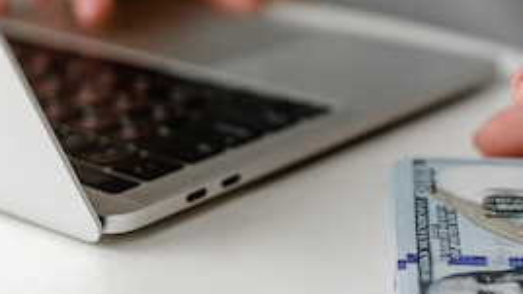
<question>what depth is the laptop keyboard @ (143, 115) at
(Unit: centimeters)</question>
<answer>~54.8 centimeters</answer>
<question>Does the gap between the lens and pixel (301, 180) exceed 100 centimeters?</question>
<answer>No</answer>
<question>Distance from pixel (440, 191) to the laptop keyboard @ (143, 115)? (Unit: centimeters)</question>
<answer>~10.8 centimeters</answer>
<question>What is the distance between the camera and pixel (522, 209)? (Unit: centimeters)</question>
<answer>~48.1 centimeters</answer>
